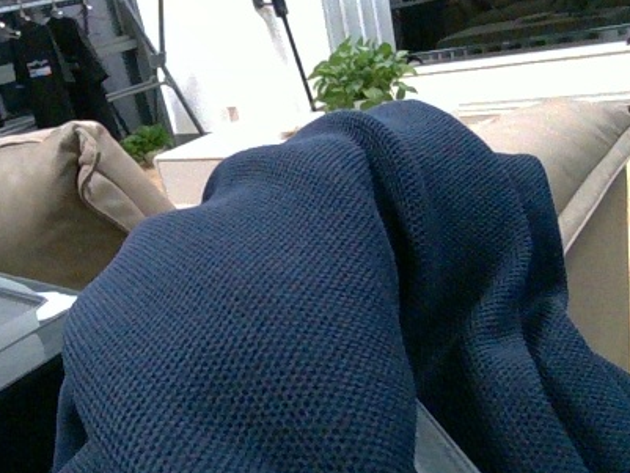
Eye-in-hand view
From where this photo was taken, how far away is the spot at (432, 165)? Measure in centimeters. about 10 cm
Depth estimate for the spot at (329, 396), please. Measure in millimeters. about 66 mm
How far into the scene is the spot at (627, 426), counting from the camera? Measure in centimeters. about 10 cm
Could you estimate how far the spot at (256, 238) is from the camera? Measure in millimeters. about 82 mm
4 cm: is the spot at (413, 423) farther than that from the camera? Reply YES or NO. YES
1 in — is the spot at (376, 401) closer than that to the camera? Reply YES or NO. NO
